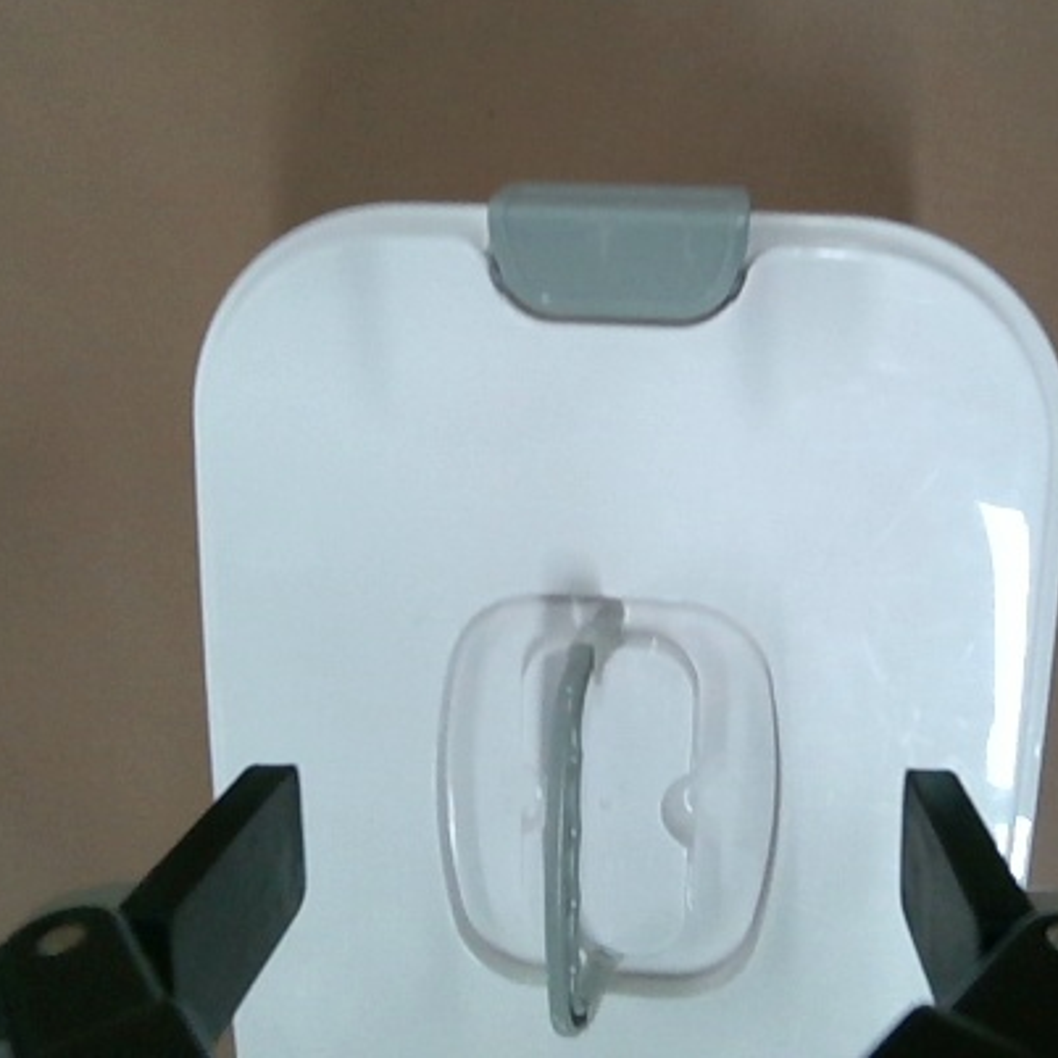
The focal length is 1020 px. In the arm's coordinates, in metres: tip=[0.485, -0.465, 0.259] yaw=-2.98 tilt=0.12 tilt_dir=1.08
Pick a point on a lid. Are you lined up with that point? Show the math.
Lid: pixel (601, 598)
Spot straight below the gripper: (659, 591)
Gap right in the image ~ -0.017 m
Gap up in the image ~ -0.002 m
Image right, in the arm's axes = (cos(yaw), sin(yaw)) = (cos(-2.98), sin(-2.98)) = (-0.987, -0.161)
Image up, in the arm's axes = (-sin(yaw), cos(yaw)) = (0.161, -0.987)
Move = gap right * image right + gap up * image up = -0.017 * (-0.987, -0.161) + (-0.002) * (0.161, -0.987) = (0.016, 0.005) m
Target = tip + move = (0.485, -0.465) + (0.016, 0.005) = (0.501, -0.460) m
Distance to move = sqrt(0.016**2 + 0.005**2) = 0.017 m
Lined up (within 0.02 m)? 0.017 < 0.02, so yes
